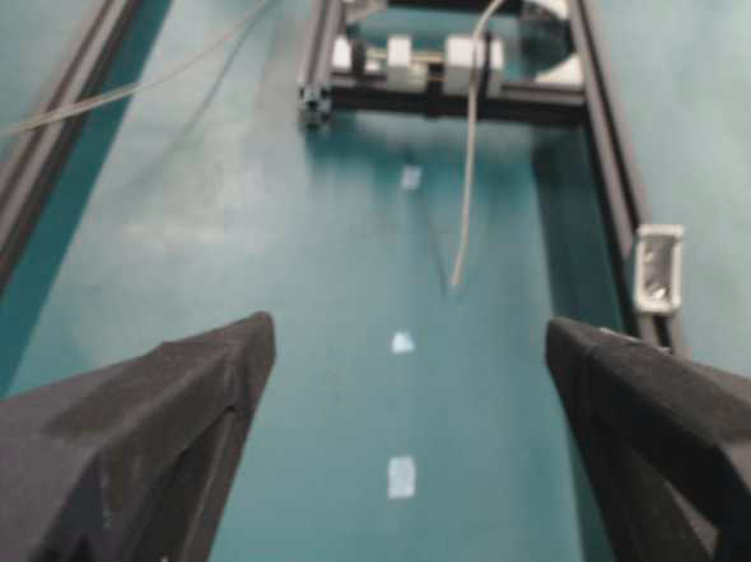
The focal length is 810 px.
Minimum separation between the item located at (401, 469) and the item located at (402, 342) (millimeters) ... 56
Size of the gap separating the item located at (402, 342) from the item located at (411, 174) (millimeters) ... 108
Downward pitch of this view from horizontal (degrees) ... 46
